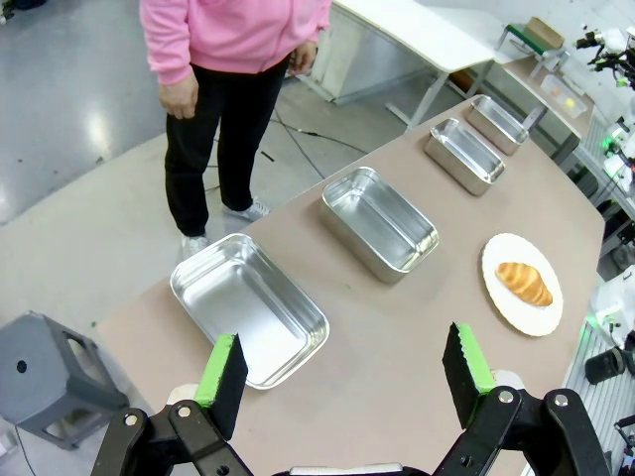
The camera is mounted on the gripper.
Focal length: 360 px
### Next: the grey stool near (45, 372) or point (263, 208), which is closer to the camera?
the grey stool near (45, 372)

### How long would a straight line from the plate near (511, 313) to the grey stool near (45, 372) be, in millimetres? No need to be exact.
1041 millimetres

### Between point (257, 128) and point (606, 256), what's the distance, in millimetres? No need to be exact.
2777 millimetres

